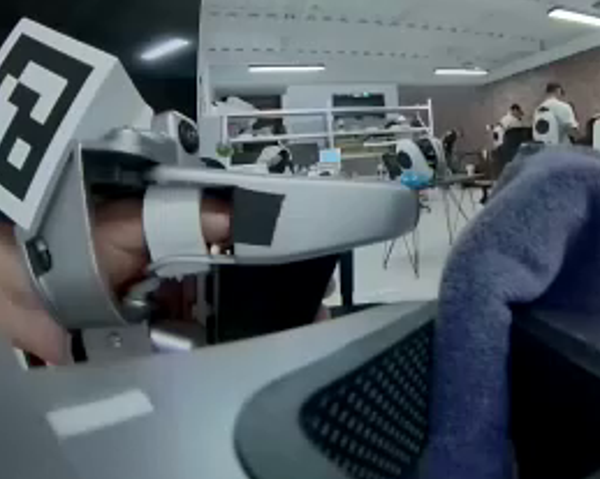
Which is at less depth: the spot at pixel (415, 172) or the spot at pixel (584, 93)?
The spot at pixel (415, 172), it seems.
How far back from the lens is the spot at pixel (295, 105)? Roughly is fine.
Roughly 18 feet from the viewpoint.
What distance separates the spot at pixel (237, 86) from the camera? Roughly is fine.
Approximately 18 feet.
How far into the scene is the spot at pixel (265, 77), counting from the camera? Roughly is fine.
The depth is 18 feet.
